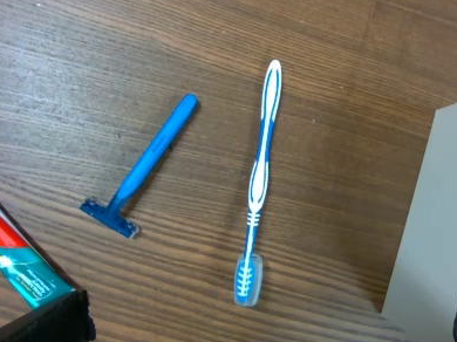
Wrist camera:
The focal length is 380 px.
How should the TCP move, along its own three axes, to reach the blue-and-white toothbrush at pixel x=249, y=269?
0.018 m to the left, then 0.108 m down, then 0.145 m forward
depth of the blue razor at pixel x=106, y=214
About 0.264 m
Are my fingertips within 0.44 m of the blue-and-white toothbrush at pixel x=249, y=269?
Yep
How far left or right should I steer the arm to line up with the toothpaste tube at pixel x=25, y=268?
0.165 m to the left
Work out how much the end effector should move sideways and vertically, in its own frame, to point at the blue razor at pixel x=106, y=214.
0.117 m to the left, then 0.068 m down
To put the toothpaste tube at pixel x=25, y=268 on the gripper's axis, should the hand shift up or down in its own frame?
Down
